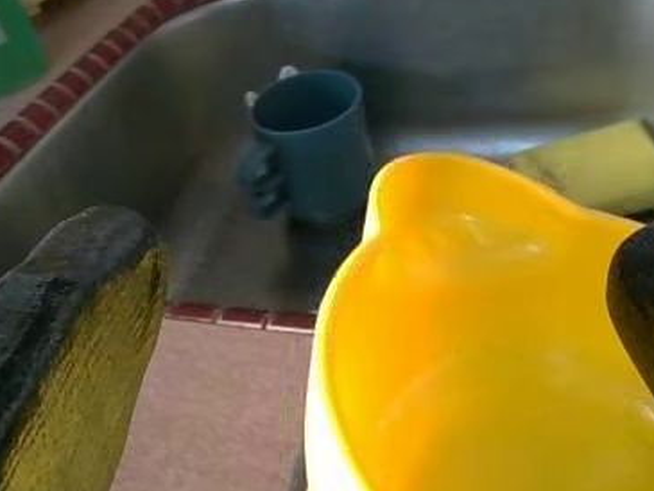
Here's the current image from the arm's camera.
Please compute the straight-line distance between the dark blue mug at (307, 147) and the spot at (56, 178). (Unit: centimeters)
15.9 cm.
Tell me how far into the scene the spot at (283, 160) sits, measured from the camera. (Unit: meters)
0.493 m.
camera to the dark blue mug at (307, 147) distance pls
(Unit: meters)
0.484 m.
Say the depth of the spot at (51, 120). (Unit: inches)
16.9 in.
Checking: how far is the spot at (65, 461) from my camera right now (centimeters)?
7.1 cm.
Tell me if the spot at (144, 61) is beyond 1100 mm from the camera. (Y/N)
N.
